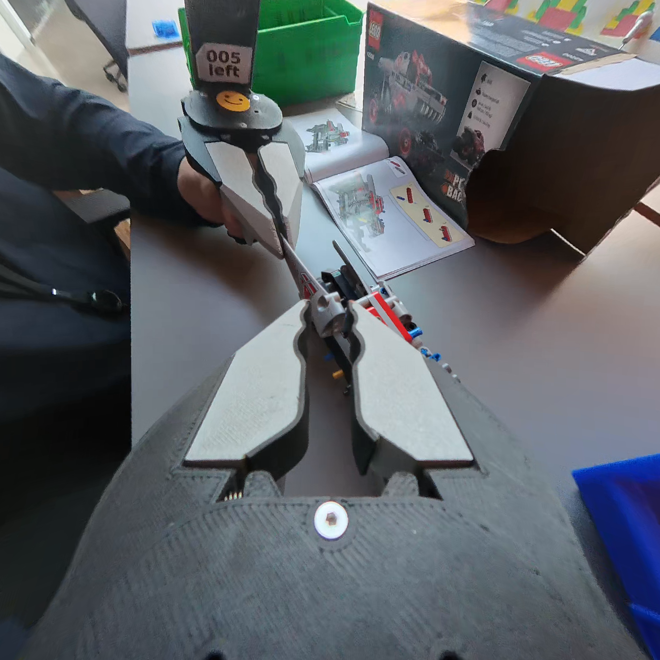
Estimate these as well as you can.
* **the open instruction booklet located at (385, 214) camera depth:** 34.7 centimeters.
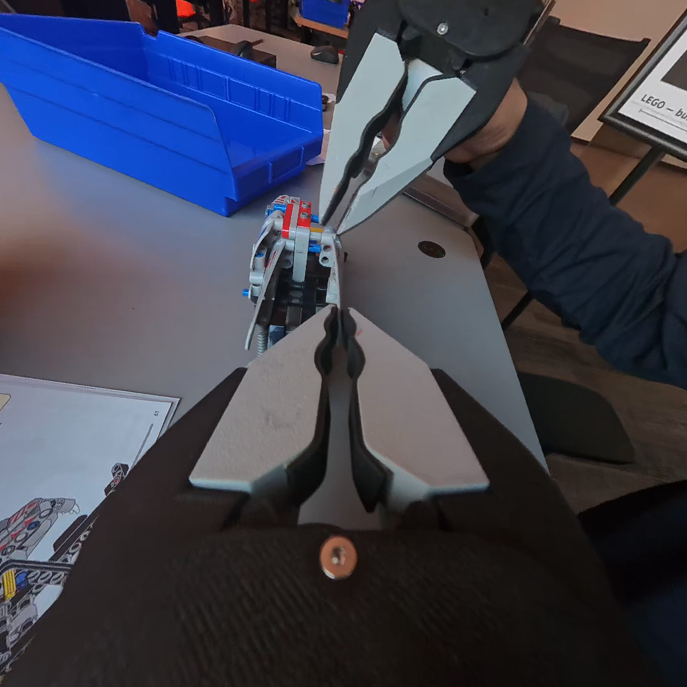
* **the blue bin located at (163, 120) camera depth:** 27.8 centimeters.
